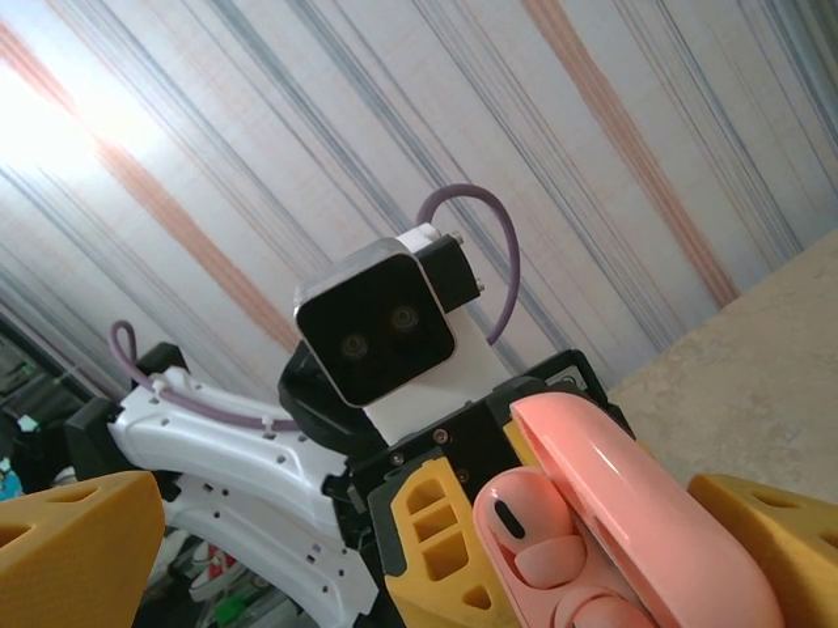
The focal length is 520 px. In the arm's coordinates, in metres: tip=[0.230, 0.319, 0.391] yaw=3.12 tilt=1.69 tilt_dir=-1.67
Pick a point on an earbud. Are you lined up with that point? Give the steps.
Earbud: at (524, 523)
Going straight down, the gripper lands at: (488, 571)
Offset right in the picture ≈ 0.011 m
Offset up in the picture ≈ 0.000 m
Picture right, in the arm's axes = (cos(yaw), sin(yaw)) = (cos(3.12), sin(3.12)) = (-1.000, 0.022)
Picture up, in the arm's axes = (-sin(yaw), cos(yaw)) = (-0.022, -1.000)
Move = offset right * picture right + offset up * picture up = 0.011 * (-1.000, 0.022) + 0.000 * (-0.022, -1.000) = (-0.011, 0.000) m
Goal = tip + move = (0.230, 0.319) + (-0.011, 0.000) = (0.219, 0.319) m
Length of the move = sqrt((-0.011)^2 + 0.000^2) = 0.011 m
Lined up (within 0.02 m)? 0.011 < 0.02, so yes
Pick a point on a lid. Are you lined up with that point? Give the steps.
Lid: at (642, 510)
Going straight down, the gripper lands at: (488, 571)
Offset right in the picture ≈ 0.031 m
Offset up in the picture ≈ -0.015 m (as if seen from straight overhead; perspective puts the point's pixel above the landing spot)
Picture right, in the arm's axes = (cos(yaw), sin(yaw)) = (cos(3.12), sin(3.12)) = (-1.000, 0.022)
Picture up, in the arm's axes = (-sin(yaw), cos(yaw)) = (-0.022, -1.000)
Move = offset right * picture right + offset up * picture up = 0.031 * (-1.000, 0.022) + (-0.015) * (-0.022, -1.000) = (-0.031, 0.016) m
Goal = tip + move = (0.230, 0.319) + (-0.031, 0.016) = (0.199, 0.335) m
Length of the move = sqrt((-0.031)^2 + 0.016^2) = 0.035 m
Lined up (within 0.02 m)? 0.035 >= 0.02, so no
